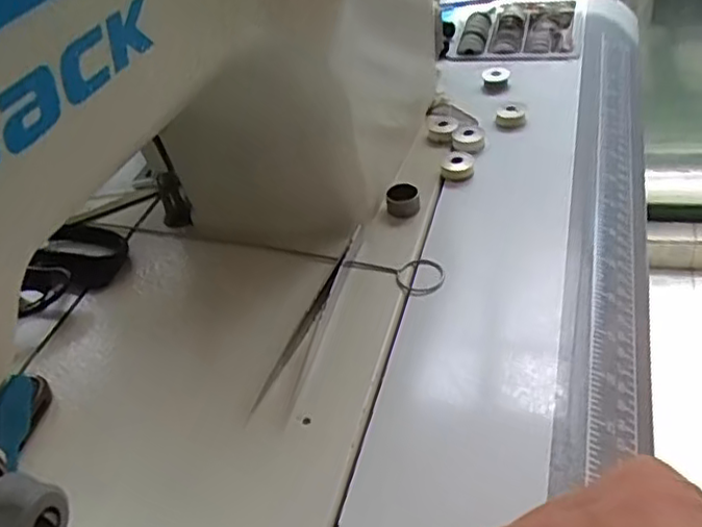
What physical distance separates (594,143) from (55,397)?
342 millimetres

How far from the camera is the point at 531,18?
56.1cm

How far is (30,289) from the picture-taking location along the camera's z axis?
1.238 ft

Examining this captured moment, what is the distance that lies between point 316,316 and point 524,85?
0.253 meters

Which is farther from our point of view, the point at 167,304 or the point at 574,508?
the point at 167,304

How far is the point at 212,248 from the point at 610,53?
0.330 m

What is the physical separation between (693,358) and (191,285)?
1.327 m

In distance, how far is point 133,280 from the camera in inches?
15.42

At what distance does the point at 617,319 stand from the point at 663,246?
117.3cm

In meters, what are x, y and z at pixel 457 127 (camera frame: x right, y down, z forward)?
(0.070, -0.088, 0.449)

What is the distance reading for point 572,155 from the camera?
0.431 m

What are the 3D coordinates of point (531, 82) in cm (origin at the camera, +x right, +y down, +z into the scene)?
(12.9, -12.9, 49.1)

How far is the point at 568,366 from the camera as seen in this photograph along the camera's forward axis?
30.0 cm

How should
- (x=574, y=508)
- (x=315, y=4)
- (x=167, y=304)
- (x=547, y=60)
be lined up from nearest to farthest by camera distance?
(x=574, y=508), (x=315, y=4), (x=167, y=304), (x=547, y=60)

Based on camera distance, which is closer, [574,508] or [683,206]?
[574,508]

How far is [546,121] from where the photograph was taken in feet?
1.464

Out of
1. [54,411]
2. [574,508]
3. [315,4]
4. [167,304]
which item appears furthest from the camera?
[167,304]

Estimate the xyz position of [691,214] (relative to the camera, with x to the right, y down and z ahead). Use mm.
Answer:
(694, -101, 1408)

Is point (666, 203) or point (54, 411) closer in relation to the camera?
point (54, 411)

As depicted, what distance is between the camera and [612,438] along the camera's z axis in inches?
11.03

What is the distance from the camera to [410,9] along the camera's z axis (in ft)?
1.713

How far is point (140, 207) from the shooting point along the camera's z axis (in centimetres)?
43.7

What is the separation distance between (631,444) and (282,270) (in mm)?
194
